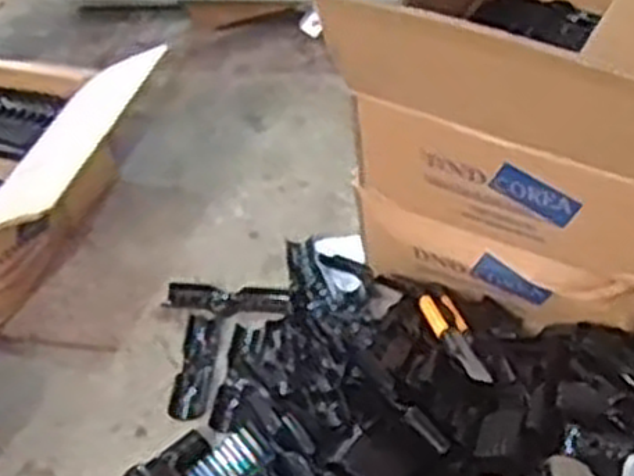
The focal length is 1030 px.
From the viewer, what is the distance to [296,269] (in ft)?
3.778

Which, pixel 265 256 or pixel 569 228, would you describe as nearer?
pixel 569 228

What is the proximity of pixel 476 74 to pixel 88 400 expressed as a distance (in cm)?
52.0

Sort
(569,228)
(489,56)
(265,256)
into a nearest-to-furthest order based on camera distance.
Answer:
(489,56) < (569,228) < (265,256)

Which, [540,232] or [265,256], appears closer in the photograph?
[540,232]

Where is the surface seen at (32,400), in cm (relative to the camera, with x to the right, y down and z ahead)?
(-27.0, 15.9, 108.8)

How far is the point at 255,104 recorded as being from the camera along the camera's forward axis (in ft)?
4.559

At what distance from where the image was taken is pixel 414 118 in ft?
3.003

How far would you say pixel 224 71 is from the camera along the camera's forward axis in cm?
143.9

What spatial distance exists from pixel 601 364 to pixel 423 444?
19.3cm

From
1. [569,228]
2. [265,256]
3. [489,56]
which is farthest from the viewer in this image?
[265,256]

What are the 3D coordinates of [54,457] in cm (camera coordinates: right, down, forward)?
(-23.6, 20.4, 102.7)

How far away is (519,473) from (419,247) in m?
0.255

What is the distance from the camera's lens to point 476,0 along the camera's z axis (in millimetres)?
1093

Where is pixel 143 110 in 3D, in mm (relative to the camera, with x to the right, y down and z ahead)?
(-213, -162, 1389)

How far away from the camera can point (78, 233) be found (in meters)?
1.235

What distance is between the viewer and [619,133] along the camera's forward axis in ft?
2.563

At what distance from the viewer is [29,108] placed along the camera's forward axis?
123.9cm

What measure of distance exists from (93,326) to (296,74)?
461 millimetres

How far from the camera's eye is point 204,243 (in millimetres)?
1208

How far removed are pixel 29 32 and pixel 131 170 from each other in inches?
15.25

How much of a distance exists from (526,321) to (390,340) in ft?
0.494
